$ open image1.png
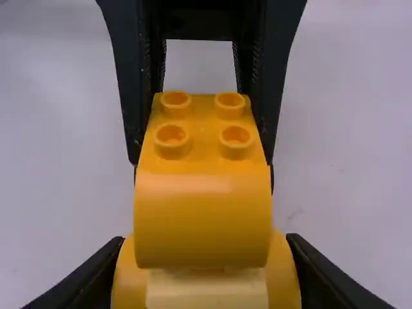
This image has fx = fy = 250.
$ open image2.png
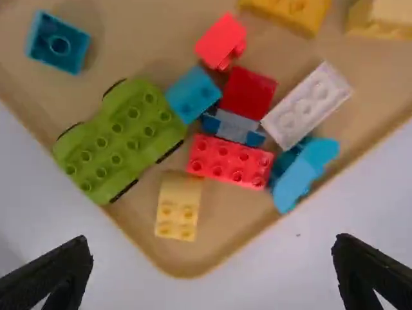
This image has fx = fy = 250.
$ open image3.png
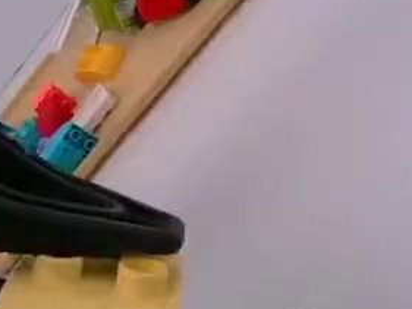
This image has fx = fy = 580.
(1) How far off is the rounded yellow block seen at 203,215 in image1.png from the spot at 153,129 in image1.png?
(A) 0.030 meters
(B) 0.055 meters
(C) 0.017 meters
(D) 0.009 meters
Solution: A
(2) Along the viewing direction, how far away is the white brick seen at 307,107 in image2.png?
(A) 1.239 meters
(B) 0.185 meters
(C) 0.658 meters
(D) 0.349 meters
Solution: B
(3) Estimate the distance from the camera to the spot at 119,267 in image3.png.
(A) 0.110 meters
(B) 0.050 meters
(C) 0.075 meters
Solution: A
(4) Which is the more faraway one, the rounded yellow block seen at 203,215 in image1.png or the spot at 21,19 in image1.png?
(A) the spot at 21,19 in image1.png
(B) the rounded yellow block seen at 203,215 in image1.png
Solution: A
